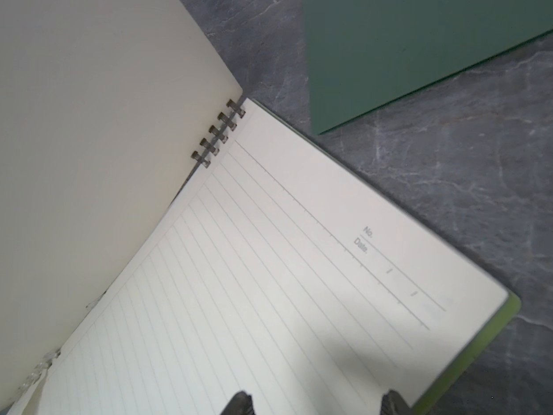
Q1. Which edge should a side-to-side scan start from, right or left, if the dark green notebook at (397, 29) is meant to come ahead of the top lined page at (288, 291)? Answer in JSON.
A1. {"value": "right"}

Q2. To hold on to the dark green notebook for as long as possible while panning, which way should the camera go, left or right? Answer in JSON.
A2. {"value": "right"}

